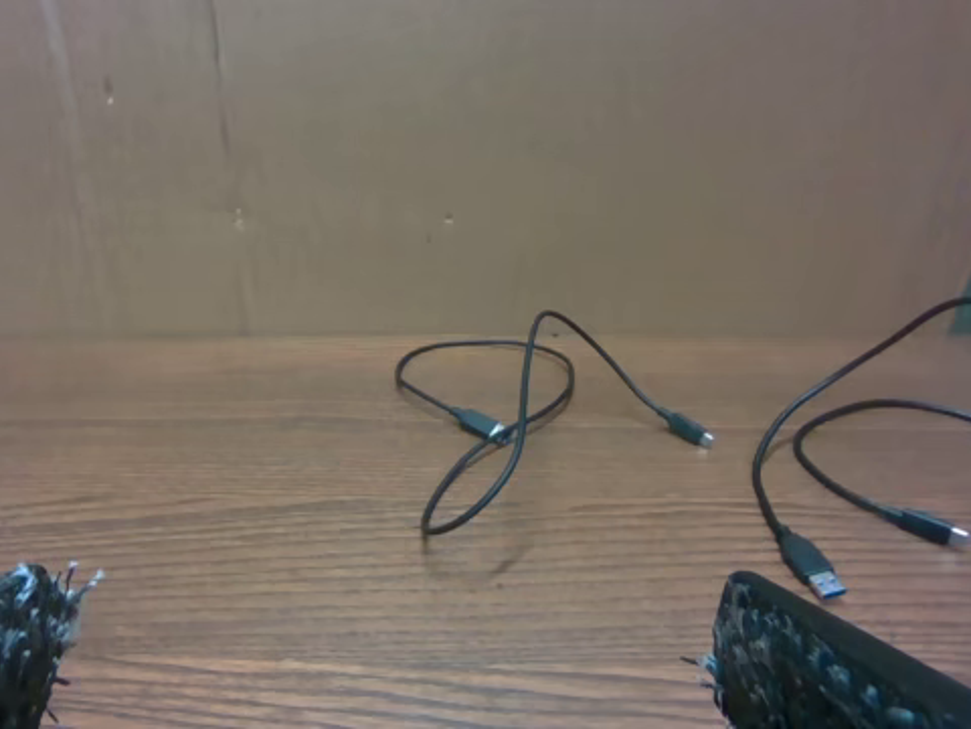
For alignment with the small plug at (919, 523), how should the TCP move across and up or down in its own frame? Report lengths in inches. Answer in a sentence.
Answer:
Move the gripper 11.6 inches to the right and 6.5 inches down.
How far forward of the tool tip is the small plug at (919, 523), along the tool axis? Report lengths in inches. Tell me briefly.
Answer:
Around 9.0 inches forward.
